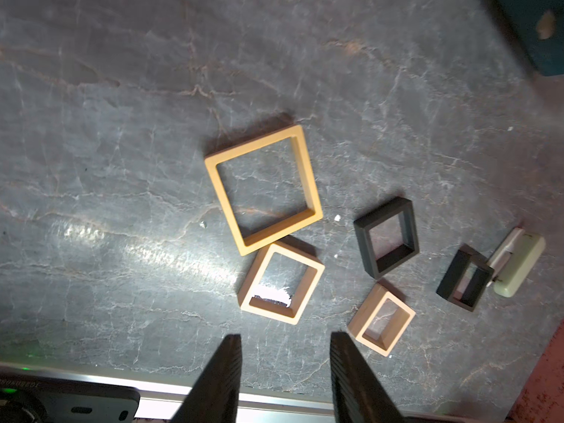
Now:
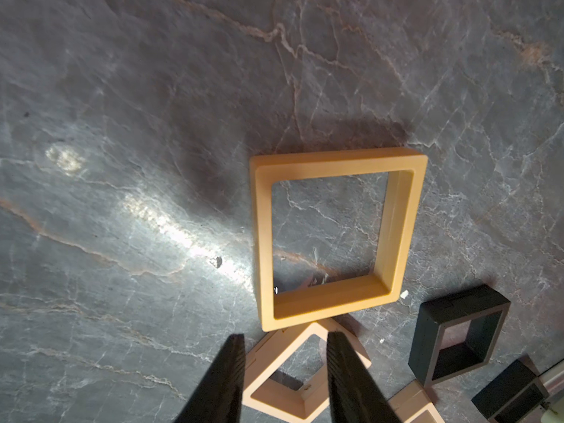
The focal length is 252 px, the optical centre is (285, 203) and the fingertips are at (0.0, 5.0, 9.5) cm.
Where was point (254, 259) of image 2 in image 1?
[224, 217]
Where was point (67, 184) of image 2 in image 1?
[112, 200]
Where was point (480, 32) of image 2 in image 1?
[312, 48]
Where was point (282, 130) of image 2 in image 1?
[216, 137]
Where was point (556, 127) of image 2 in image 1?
[393, 80]
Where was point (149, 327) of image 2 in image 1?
[176, 276]
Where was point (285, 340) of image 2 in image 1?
[259, 261]
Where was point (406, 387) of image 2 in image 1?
[372, 289]
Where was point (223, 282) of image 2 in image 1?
[211, 237]
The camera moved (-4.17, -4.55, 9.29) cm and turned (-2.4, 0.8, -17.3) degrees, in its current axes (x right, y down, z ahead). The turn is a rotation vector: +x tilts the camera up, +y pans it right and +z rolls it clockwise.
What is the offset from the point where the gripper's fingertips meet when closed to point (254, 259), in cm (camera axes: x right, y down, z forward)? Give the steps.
Same point in image 1: (224, 217)
Lens distortion: small
Corrected for the turn = (224, 217) rotated by (2.4, -0.8, 17.3) degrees = (220, 187)
Disparity in y = 187 − 259 = -72 px
Pixels from centre = 187 − 203 = -16 px
Depth = (focal length × move down − pixels from centre × move ahead) ÷ disparity = (252 × (-4.55) − (-16) × 9.29) ÷ (-72) = (-1146.6 − (-148.64)) ÷ (-72) = -997.96 ÷ (-72) = 13.9 cm
Right of the camera ≈ -1.8 cm
Down from the camera ≈ 2.9 cm
From the fingertips = (right, down, depth) − fingertips = (-1.8, 2.9, 13.9) − (0.0, 5.0, 9.5) = (-1.8, -2.1, 4.4) cm
Would the fingertips close on that exact spot? no
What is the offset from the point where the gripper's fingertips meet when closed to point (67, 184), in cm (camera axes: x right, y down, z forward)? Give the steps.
Same point in image 1: (112, 200)
Lens distortion: small
Corrected for the turn = (112, 200) rotated by (2.4, -0.8, 17.3) degrees = (116, 137)
Disparity in x = 116 − 67 = 49 px
Pixels from centre = 116 − 285 = -169 px
Depth = (focal length × move right − pixels from centre × move ahead) ÷ disparity = (252 × (-4.17) − (-169) × 9.29) ÷ 49 = (-1050.84 − (-1570.01)) ÷ 49 = 519.17 ÷ 49 = 10.6 cm
Right of the camera = (x − centre x) × depth ÷ focal length = (67 − 285) × 10.6 ÷ 252 = -9.2 cm
Down from the camera = (y − centre y) × depth ÷ focal length = (184 − 203) × 10.6 ÷ 252 = -0.8 cm
From the fingertips = (right, down, depth) − fingertips = (-9.2, -0.8, 10.6) − (0.0, 5.0, 9.5) = (-9.2, -5.8, 1.1) cm
Would the fingertips close on that exact spot? no
